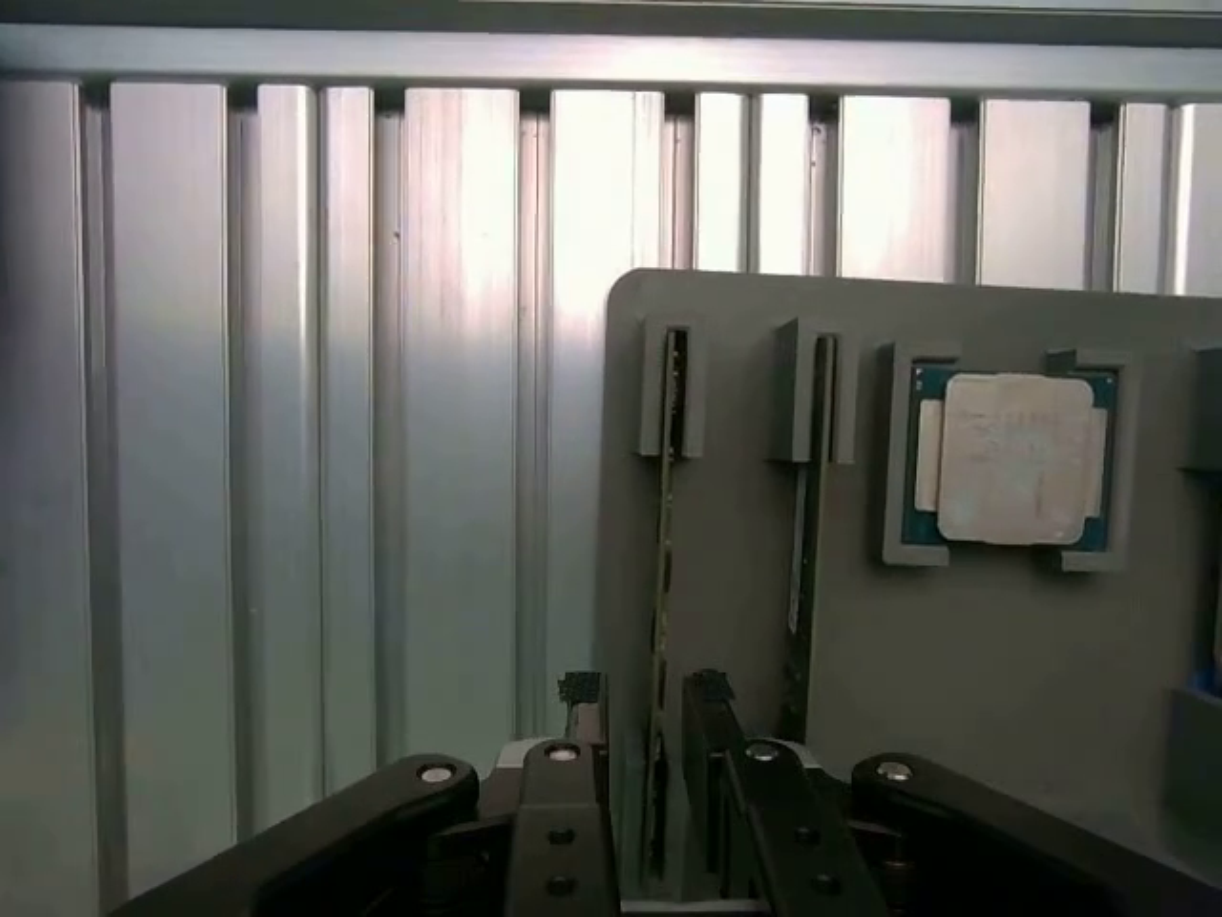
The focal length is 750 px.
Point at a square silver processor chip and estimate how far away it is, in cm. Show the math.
Location: (1016, 476)
Edges: (1017, 375), (1017, 543)
Apparent size = 543 − 375 = 168 px
Actual size ≈ 4.3 cm
Depth = focal length × actual size / apparent size = 750 × 4.3 / 168 = 19.2 cm
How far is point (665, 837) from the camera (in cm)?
18.9
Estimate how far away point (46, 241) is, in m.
0.204
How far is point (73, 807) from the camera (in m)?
0.211
